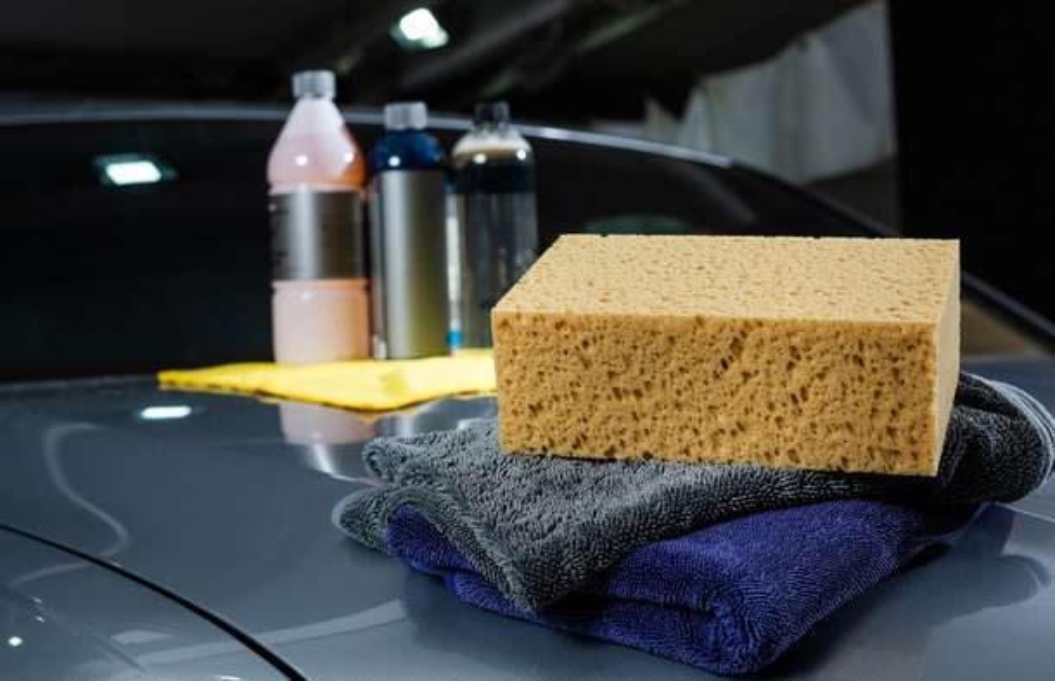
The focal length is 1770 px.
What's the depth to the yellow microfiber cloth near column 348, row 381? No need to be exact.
approx. 1356mm
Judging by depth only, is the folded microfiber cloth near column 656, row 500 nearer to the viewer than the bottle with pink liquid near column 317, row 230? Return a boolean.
true
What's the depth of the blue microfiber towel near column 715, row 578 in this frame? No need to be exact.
approx. 805mm
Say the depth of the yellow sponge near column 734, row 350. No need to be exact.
approx. 893mm
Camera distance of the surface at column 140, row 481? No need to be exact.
approx. 1059mm
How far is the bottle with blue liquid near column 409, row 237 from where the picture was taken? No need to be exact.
approx. 1487mm
